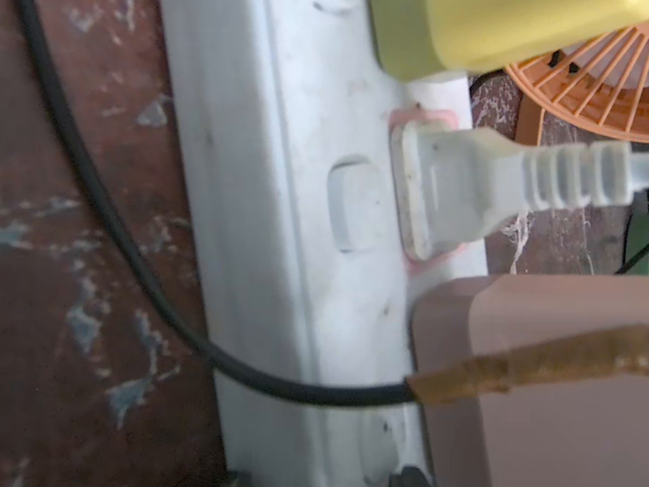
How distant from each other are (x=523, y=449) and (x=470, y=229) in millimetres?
39

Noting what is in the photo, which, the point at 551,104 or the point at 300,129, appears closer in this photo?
the point at 300,129

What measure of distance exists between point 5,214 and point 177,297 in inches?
1.33

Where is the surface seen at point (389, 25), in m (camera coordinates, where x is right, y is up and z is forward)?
(0.012, 0.039, 0.093)

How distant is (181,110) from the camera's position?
0.09 m

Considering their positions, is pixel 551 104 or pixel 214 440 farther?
pixel 551 104

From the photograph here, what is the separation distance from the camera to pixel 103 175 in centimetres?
8.7

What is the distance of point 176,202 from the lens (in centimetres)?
9.8

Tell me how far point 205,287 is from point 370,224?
0.112ft

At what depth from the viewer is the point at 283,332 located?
85 millimetres

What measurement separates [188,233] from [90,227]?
0.066 ft

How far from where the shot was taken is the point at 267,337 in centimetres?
8.8

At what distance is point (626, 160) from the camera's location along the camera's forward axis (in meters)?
0.08

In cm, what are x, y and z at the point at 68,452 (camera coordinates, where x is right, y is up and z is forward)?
(-4.2, -3.2, 8.3)

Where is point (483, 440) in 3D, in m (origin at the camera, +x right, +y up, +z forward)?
(0.031, -0.035, 0.100)

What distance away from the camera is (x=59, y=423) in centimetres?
8.1

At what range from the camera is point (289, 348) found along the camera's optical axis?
0.09 metres

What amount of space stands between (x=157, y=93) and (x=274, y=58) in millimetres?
29

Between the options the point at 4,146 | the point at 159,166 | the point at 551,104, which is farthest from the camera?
the point at 551,104

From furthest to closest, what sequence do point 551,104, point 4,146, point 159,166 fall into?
point 551,104, point 159,166, point 4,146

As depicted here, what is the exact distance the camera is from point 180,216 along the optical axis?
99mm
